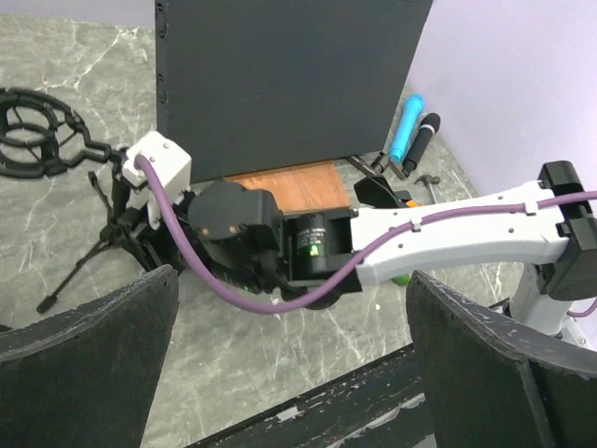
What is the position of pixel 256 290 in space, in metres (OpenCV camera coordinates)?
(-0.039, 0.063, 0.379)

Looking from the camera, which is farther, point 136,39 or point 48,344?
point 136,39

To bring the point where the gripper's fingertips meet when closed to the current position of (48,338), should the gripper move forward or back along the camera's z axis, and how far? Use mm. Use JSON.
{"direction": "back", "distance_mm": 68}

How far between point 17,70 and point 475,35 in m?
0.91

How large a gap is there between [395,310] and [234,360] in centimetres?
28.6

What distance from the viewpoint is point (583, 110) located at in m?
0.76

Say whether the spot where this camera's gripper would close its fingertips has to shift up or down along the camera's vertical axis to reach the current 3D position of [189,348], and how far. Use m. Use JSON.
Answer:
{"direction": "down", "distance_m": 0.138}

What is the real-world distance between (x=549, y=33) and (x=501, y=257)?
68.4 centimetres

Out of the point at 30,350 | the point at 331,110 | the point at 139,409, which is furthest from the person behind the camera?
the point at 331,110

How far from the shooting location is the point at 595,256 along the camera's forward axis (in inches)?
12.32

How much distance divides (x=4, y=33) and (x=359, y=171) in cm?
63.1

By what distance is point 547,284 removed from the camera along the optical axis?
14.64 inches

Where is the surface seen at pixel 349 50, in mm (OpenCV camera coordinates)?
(79, -266, 617)

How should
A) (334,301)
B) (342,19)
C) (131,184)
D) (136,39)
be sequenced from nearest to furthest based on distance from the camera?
(131,184) → (334,301) → (342,19) → (136,39)

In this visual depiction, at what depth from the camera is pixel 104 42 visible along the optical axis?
2.304ft

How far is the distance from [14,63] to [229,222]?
1.743 ft

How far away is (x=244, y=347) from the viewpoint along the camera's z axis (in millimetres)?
534

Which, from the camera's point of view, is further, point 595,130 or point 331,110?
point 595,130

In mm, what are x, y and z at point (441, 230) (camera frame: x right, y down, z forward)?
(126, 5, 351)

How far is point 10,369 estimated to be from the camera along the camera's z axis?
0.06m

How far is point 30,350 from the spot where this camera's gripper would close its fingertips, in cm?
9.0

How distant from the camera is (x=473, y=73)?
0.94 meters

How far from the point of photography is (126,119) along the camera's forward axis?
2.099 ft

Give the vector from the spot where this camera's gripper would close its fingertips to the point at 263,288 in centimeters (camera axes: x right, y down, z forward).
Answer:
(-3.0, 4.2, 23.0)

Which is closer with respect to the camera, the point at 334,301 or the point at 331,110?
the point at 334,301

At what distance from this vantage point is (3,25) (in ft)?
2.08

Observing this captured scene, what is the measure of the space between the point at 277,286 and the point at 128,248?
0.19 meters
